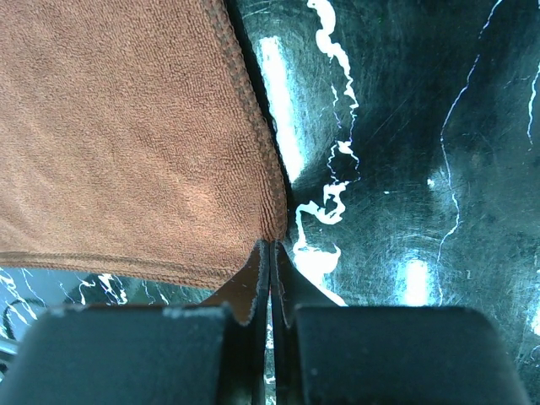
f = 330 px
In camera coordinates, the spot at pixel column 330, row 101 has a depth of 4.6 inches.
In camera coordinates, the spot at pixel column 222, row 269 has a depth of 7.4 inches.
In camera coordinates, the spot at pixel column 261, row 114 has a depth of 5.0 inches.
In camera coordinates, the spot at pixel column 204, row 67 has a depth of 4.9 inches.
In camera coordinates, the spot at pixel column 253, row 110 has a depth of 5.0 inches.
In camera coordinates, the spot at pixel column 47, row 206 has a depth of 8.5 inches.
